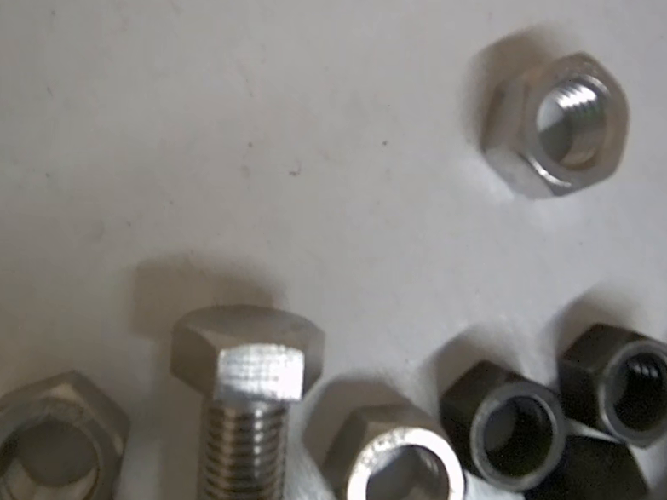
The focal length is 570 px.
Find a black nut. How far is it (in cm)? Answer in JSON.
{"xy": [618, 369], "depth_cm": 11.7}
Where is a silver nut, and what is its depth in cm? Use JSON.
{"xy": [45, 465], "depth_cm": 10.1}
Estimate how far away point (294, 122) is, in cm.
10.8
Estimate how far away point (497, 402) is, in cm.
10.7
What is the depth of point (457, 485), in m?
0.106
